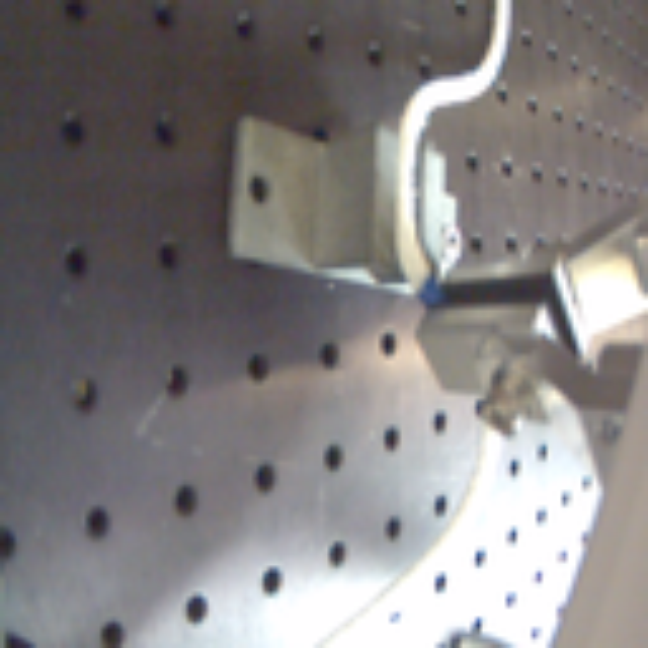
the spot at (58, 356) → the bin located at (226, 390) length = not in frame
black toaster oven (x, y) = no black toaster oven in view
the board located at (154, 458) camera range = 131 mm
measured depth of the spot at (93, 356) = 121 mm
